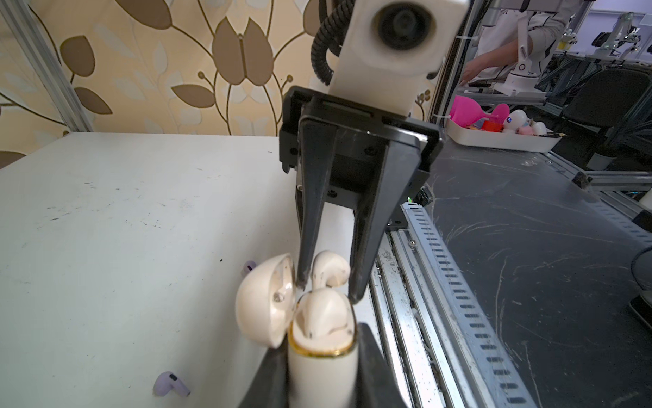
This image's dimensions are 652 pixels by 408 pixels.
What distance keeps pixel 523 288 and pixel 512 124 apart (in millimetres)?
506

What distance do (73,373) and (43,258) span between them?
186mm

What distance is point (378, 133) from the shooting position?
143 millimetres

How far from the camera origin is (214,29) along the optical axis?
0.549 meters

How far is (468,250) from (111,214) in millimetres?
563

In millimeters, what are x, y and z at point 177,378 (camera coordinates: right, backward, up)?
(-136, -216, -149)

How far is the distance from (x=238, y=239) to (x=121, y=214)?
206mm

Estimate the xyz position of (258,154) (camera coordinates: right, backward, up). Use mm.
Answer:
(-158, -553, 110)

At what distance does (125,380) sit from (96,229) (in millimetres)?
242

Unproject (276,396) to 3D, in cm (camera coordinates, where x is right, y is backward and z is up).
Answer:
(-1.4, -6.6, -5.0)

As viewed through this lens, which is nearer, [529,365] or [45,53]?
[529,365]

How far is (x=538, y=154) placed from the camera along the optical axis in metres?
0.610

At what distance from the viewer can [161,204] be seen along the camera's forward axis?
1.330 ft

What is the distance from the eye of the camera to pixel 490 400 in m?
0.218

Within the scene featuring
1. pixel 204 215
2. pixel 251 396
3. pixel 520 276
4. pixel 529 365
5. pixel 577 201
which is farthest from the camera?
pixel 577 201

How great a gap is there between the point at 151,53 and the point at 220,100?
0.177 m

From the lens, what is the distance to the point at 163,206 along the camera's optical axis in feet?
1.310

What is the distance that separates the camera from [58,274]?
0.293 meters

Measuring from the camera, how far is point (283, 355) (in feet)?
0.265

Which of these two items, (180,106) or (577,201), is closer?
(577,201)

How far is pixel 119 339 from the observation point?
0.243 metres

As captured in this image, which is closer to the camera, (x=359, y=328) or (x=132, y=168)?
(x=359, y=328)

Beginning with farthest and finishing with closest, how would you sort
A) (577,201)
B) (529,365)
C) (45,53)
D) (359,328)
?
(45,53)
(577,201)
(529,365)
(359,328)
